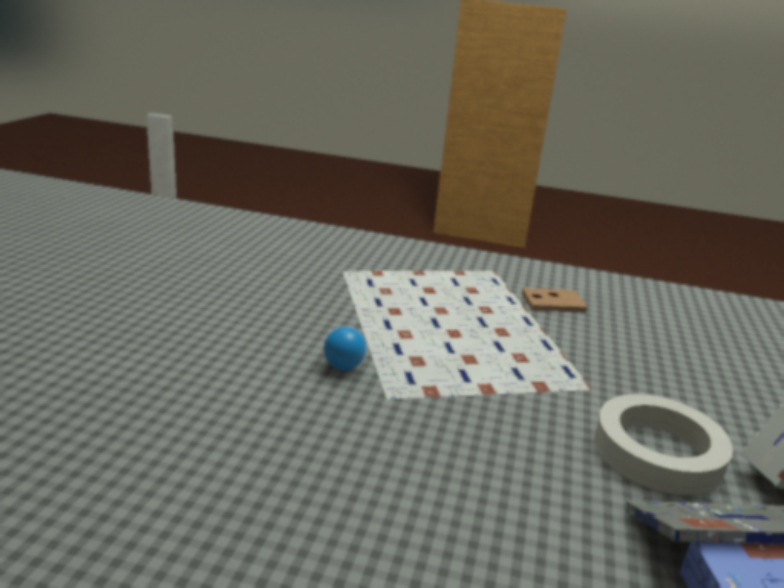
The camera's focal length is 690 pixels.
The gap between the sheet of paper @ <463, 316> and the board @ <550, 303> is 0.6 centimetres.
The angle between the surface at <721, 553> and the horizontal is 0 deg.
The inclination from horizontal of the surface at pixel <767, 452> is 63 deg.
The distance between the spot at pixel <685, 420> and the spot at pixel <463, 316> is 27.9 centimetres.
